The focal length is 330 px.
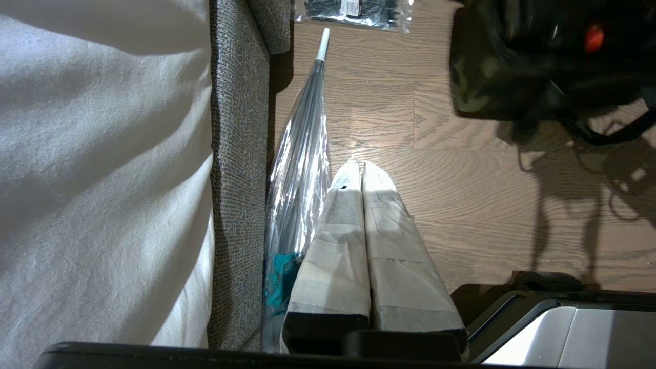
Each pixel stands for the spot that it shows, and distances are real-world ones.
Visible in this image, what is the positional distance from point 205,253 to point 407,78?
0.523 meters

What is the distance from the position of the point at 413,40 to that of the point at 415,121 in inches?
6.39

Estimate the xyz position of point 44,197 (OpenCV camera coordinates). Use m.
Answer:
(-0.115, 0.003, 0.137)

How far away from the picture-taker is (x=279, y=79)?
0.646 m

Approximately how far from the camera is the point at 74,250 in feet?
0.498

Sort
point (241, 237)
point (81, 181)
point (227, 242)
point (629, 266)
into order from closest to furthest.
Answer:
point (81, 181), point (227, 242), point (241, 237), point (629, 266)

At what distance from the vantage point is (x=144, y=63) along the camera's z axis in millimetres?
198

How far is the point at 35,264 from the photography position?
0.442 feet

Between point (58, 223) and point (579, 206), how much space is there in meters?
0.756

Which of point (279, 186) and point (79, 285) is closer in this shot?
point (79, 285)

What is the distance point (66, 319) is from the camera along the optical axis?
14.6cm

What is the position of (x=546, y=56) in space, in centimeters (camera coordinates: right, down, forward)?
(32.6, -19.8, 48.3)

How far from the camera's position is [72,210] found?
0.150m

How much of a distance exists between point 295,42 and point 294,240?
1.269ft

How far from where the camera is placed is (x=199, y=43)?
275mm

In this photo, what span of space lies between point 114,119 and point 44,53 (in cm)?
4.0

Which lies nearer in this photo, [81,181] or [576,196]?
[81,181]

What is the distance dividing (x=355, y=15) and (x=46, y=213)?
2.125ft

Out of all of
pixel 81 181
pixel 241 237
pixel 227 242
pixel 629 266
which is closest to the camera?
pixel 81 181

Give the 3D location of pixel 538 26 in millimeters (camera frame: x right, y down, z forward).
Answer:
(318, -243, 487)

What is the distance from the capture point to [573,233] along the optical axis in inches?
24.00

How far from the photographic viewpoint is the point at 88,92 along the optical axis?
155 mm

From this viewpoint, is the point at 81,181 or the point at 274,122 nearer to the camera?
the point at 81,181
